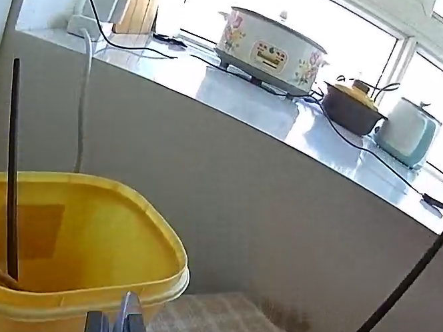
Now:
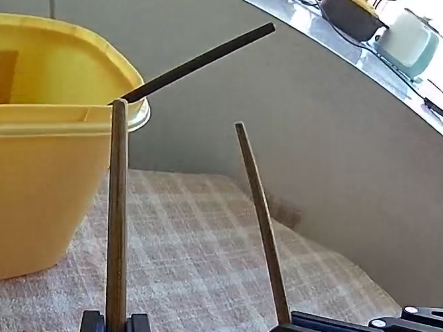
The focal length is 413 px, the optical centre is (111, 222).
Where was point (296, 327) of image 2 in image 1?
moved
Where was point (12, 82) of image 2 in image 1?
[57, 231]
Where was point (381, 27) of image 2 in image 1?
[380, 119]
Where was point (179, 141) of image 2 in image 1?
[198, 261]
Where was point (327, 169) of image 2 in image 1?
[334, 279]
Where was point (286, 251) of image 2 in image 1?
out of view
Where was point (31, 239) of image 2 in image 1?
out of view
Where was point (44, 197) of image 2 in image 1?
out of view
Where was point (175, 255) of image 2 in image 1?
out of view
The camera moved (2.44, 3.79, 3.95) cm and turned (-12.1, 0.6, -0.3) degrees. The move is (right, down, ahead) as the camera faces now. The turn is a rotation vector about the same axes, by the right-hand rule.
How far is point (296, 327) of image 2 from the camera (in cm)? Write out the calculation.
Match in image 1: it moved, so can't triangulate
Depth by eye ≈ 16.6 cm
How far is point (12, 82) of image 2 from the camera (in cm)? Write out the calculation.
Match in image 1: (57, 231)
Lens distortion: too large to triangulate
Depth by eye ≈ 26.6 cm
